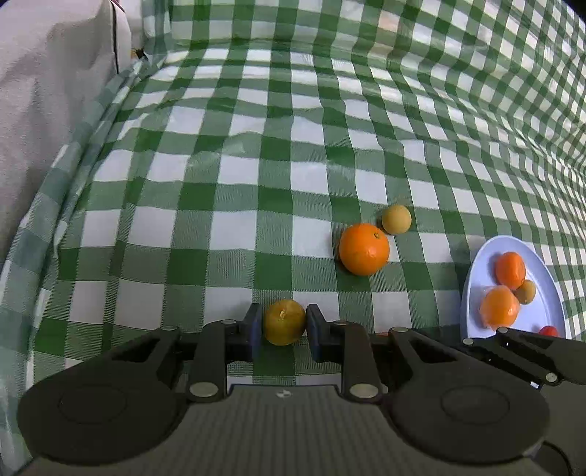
Depth estimate for the small yellow fruit located at <396, 218>, please. (Unit: cm) Write numbers in words.
twenty-one centimetres
Can you measure the small yellow fruit located at <396, 218> to the small yellow-orange fruit located at <285, 322> (cm)? Write numbers in words.
thirteen centimetres
The surface at <215, 192> — depth (cm)? Write numbers in words.
twenty centimetres
